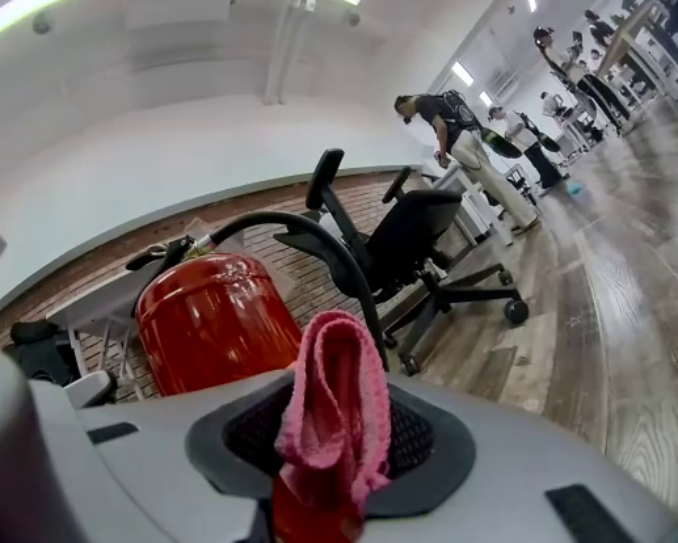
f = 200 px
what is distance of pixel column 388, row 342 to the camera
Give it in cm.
93.6

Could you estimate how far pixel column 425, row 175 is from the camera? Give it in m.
2.395

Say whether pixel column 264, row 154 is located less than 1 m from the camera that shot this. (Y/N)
N

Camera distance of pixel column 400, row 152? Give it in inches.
90.9

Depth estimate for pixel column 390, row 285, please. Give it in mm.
818

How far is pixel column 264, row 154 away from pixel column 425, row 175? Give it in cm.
203.9

